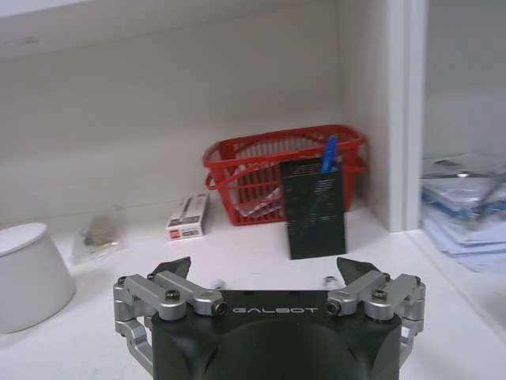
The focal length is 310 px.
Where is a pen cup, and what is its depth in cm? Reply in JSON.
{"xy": [315, 207], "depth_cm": 36.5}
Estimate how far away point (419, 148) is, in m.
0.374
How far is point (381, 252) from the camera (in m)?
0.376
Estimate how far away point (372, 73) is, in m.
0.399
